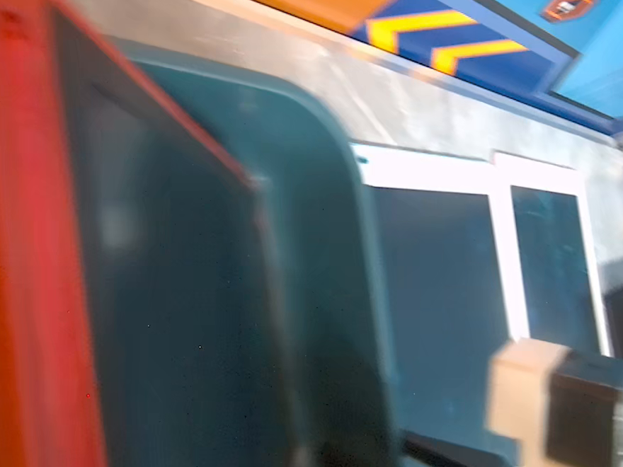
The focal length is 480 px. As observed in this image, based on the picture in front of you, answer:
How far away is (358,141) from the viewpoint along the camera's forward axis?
348 millimetres

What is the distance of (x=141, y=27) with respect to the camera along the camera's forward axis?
0.885ft

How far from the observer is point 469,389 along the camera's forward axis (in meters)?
0.375

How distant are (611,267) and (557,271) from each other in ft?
0.548

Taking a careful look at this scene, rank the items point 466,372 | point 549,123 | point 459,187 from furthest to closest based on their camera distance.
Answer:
point 549,123
point 459,187
point 466,372

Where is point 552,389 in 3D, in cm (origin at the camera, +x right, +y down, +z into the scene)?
(8.5, 5.1, 15.6)

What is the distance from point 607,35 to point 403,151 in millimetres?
241

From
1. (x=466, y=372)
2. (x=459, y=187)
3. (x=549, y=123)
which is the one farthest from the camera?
(x=549, y=123)

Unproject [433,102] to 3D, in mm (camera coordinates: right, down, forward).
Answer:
(111, -110, 413)

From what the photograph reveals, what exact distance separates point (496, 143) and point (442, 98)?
87mm

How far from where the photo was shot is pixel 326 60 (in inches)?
13.46

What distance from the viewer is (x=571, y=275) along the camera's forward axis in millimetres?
505

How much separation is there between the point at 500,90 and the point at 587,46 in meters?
0.107

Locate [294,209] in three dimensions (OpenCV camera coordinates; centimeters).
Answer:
(-0.8, -1.3, 27.6)

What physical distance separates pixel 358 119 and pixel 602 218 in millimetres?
441

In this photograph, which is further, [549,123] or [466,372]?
[549,123]

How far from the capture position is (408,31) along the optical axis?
0.391 meters

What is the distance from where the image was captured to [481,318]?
39.6 cm

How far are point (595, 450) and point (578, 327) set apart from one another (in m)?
0.407

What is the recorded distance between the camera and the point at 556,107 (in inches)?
22.88

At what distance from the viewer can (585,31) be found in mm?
405
